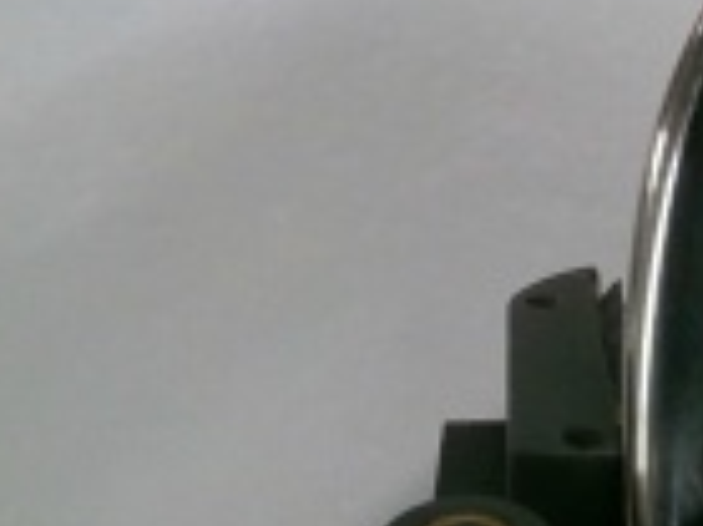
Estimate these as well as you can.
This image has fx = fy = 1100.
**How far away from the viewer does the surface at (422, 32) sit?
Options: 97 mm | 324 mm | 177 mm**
177 mm

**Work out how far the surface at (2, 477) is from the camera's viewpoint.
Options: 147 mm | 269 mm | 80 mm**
147 mm

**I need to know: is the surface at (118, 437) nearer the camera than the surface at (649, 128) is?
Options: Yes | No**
Yes

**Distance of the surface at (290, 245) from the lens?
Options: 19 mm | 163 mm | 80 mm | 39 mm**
163 mm

